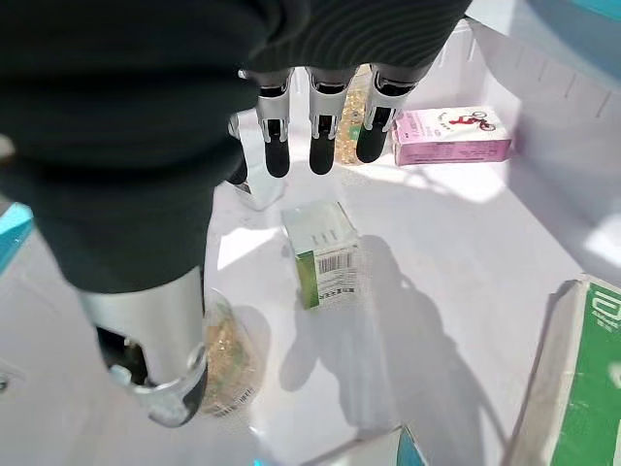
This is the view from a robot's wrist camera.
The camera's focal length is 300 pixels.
### Estimate depth: pixel (559, 56). Answer in cm. A rough figure will do. Spell it out.
Twenty-one centimetres.

### What margin of depth does pixel (303, 96) have over pixel (43, 176) in cm? A rough figure will do. Spell it out.
Twenty-nine centimetres.

### How far away from the viewer does pixel (145, 28) sit in cm? A rough figure will do. Spell it out.
Four centimetres.

### Estimate, in the real 3D scene, the distance from pixel (43, 176) to pixel (145, 28). Answer in cm. A rough figure will do. Spell it out.
Three centimetres.

### depth from camera for pixel (146, 147)
Answer in cm. A rough figure will do. Spell it out.
Five centimetres.

### Length of the straight line joining pixel (303, 96) and pixel (192, 102) in cm? A rough figure will do. Spell it out.
Thirty-one centimetres.

### Find the distance between pixel (188, 282) and the camera. Answer in cm. A rough figure will do. Spell it out.
Six centimetres.

